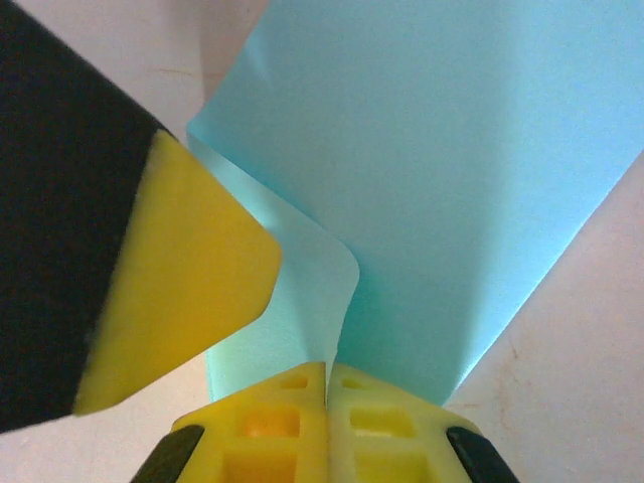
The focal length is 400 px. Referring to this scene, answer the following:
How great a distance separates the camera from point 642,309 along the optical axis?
76mm

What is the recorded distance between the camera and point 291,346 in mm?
97

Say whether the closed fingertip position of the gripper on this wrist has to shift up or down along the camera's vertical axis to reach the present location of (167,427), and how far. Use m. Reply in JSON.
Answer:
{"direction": "down", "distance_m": 0.020}

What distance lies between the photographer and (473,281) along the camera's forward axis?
0.287 ft

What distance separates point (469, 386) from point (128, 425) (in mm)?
99

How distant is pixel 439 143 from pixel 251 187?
5.0 cm

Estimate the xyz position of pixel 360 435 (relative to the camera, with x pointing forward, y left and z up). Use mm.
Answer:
(73, -8, -36)

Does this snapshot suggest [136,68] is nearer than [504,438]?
No

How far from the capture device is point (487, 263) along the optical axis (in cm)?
8.7

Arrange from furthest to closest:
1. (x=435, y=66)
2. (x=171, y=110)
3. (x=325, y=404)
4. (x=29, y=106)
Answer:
(x=171, y=110)
(x=435, y=66)
(x=325, y=404)
(x=29, y=106)

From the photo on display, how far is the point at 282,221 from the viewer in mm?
102

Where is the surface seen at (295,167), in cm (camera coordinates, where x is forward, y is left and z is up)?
(10.5, 0.7, 2.0)

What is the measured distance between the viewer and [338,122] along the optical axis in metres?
0.102

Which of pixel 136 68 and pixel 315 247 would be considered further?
pixel 136 68

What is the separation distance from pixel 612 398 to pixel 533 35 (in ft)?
0.256

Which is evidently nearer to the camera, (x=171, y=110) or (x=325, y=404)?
(x=325, y=404)

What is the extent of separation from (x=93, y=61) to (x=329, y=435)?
0.143 m

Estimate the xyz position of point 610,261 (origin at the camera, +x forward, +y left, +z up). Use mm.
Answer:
(79, -58, -4)

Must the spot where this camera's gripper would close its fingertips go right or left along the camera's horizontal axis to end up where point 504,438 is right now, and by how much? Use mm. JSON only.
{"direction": "right", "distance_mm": 38}

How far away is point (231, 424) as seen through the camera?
0.065m

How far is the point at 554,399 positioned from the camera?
3.16 inches

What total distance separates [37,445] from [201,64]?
135 mm

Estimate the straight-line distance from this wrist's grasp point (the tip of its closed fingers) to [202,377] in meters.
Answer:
0.038

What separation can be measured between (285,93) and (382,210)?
4.3 cm

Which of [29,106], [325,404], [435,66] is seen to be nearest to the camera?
[29,106]

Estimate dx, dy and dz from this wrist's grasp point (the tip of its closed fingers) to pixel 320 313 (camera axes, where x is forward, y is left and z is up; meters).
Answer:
(0.001, 0.001, 0.016)

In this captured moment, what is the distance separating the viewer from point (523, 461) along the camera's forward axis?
0.081 metres
